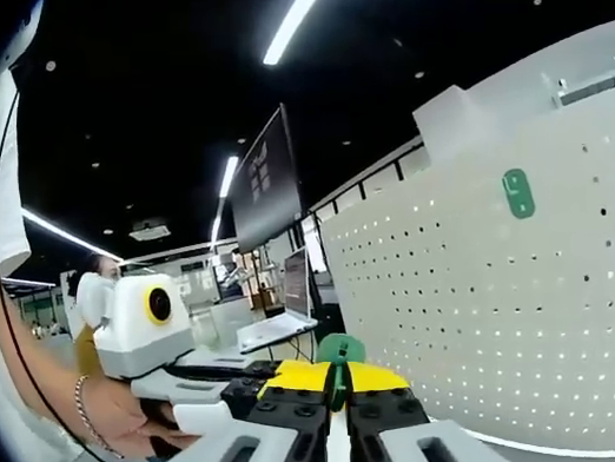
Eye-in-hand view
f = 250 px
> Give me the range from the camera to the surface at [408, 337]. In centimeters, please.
That's 31.2 cm.
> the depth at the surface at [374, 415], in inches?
Depth: 2.2 in.
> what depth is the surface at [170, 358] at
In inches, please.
About 5.8 in from the camera.
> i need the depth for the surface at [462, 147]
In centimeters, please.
Its depth is about 222.0 cm.
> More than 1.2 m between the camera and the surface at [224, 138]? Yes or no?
yes
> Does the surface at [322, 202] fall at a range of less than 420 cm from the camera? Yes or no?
no
